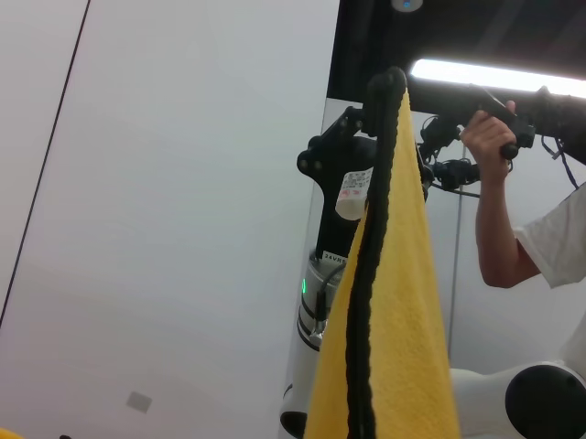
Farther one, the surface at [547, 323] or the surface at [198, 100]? The surface at [547, 323]
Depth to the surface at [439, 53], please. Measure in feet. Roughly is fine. 12 ft
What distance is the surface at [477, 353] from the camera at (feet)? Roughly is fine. 5 ft
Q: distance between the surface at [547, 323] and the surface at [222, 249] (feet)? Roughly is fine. 3 ft
